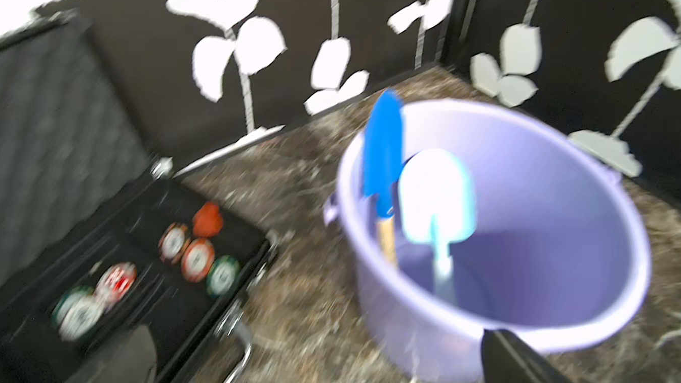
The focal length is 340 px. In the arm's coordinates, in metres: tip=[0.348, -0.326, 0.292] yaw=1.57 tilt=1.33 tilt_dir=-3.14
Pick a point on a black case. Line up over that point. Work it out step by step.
Black case: at (4, 186)
Spot straight below the gripper: below the image
Error right in the image ≈ -0.313 m
Error up in the image ≈ 0.199 m
Image right, in the arm's axes = (cos(yaw), sin(yaw)) = (cos(1.57), sin(1.57)) = (0.001, 1.000)
Image up, in the arm's axes = (-sin(yaw), cos(yaw)) = (-1.000, 0.001)
Move = error right · image right + error up · image up = -0.313 · (0.001, 1.000) + 0.199 · (-1.000, 0.001) = (-0.199, -0.313) m
Target = tip + move = (0.348, -0.326) + (-0.199, -0.313) = (0.149, -0.639) m
Length of the move = √((-0.199)² + (-0.313)²) = 0.371 m
Lined up before moving (within 0.02 m)? 0.371 ≥ 0.02, so no
